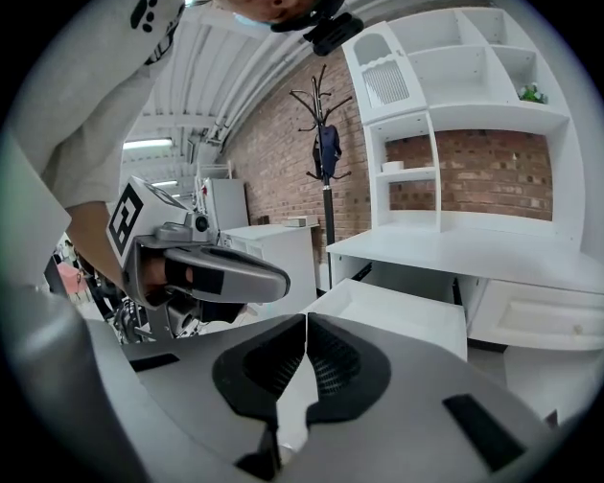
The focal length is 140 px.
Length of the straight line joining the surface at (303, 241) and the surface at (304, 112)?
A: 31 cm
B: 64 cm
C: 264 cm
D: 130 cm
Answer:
D
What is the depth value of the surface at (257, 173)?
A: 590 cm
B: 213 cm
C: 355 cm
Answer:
B
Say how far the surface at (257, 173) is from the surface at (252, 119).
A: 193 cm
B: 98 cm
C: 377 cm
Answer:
B
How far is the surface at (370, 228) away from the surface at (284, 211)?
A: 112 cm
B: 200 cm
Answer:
A
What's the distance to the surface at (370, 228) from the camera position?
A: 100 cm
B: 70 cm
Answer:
A
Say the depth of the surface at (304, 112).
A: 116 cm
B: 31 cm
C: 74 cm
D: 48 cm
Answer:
A
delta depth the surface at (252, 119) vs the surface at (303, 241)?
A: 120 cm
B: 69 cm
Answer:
B
